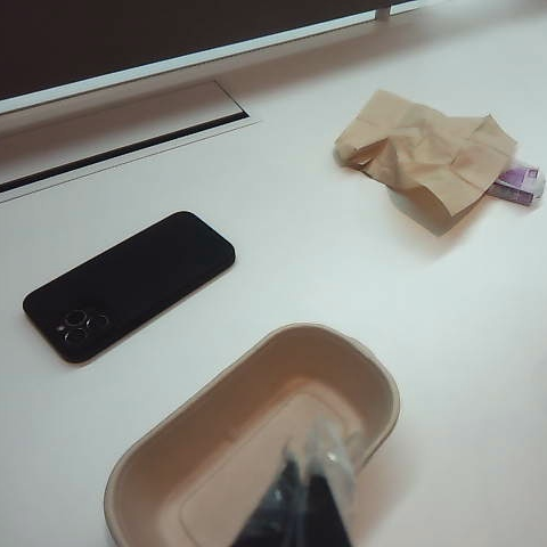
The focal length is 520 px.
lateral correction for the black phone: left by 7.9 inches
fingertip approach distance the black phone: 11.7 inches
